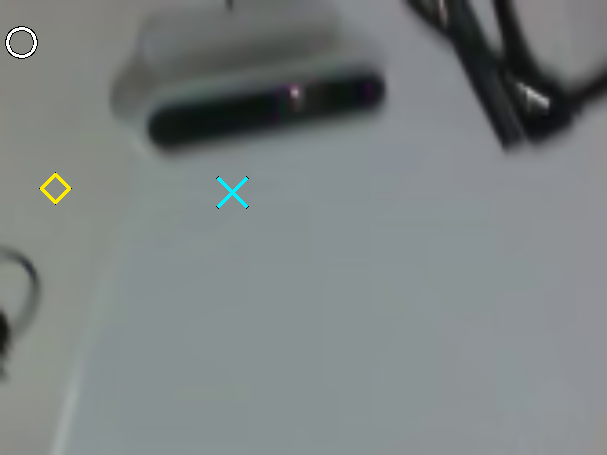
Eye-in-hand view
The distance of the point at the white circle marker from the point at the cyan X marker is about 127cm.
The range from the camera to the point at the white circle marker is 196cm.
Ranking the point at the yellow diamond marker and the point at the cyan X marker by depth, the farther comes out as the point at the yellow diamond marker.
